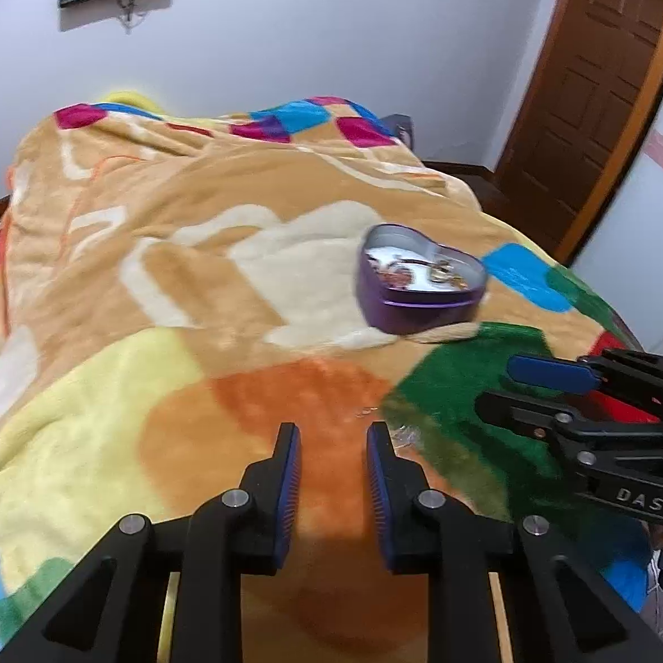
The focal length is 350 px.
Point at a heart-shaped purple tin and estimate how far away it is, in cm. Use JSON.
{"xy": [392, 310], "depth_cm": 21.1}
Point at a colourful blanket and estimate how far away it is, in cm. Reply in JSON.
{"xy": [170, 305], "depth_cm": 20.0}
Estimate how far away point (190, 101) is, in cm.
97.9
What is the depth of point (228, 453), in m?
0.123
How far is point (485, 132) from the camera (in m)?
1.676
